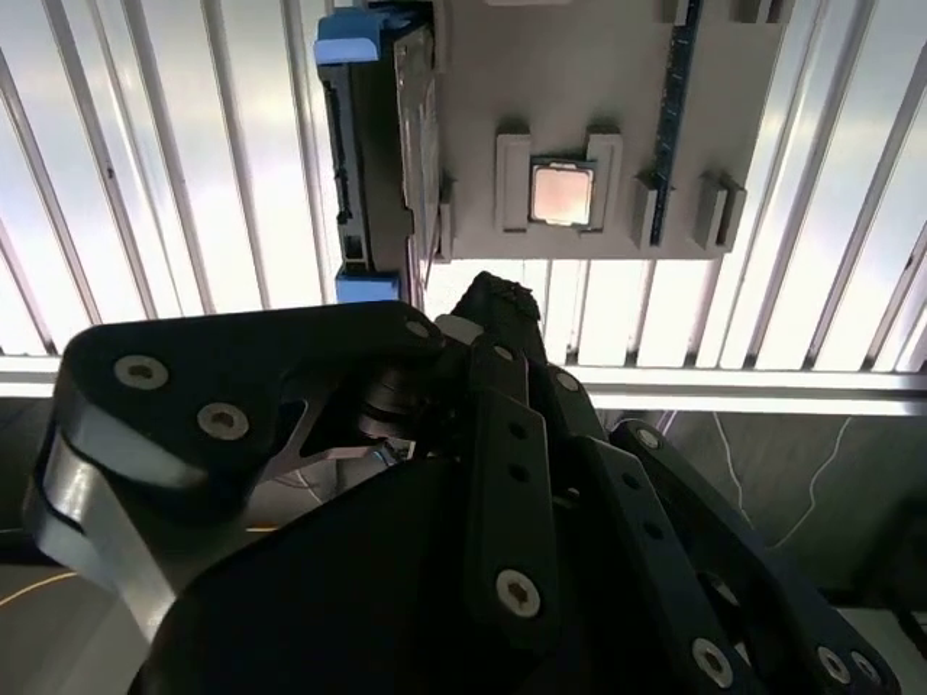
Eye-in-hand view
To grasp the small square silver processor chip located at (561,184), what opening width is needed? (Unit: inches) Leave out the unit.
1.2
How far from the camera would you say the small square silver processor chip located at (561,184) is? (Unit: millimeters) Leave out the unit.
307
